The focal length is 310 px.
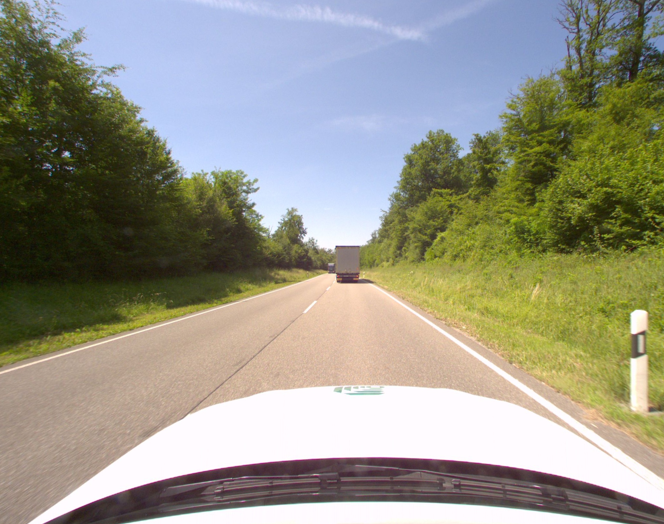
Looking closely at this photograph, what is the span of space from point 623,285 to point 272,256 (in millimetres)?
54137

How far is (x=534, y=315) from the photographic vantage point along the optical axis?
759 cm

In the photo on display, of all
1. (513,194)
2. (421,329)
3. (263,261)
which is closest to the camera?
(421,329)

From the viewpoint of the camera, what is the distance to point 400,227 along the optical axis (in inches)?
2599

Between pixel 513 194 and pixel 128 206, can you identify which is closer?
pixel 128 206

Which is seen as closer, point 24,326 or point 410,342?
point 410,342

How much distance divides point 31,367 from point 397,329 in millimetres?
7030

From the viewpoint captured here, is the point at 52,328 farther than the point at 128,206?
No

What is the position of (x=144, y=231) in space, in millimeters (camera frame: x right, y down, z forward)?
(-10124, -1606, 17955)

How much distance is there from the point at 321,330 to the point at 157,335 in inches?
160

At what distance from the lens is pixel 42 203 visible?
45.8ft

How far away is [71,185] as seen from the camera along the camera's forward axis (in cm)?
1313

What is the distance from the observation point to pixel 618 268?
8.68m

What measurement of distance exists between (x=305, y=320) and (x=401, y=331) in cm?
324

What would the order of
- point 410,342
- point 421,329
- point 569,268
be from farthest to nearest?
point 569,268 > point 421,329 > point 410,342

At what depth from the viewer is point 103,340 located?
7715 millimetres

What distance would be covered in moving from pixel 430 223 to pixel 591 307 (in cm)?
3375

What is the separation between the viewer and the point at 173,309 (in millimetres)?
13971

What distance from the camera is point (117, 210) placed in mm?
18130

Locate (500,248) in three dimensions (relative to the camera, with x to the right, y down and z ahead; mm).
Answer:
(11411, -908, 20308)

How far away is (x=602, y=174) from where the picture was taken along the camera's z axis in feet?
36.5

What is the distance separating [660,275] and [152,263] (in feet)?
81.7

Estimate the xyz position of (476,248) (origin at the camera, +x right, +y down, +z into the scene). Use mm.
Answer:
(11881, -1068, 24781)
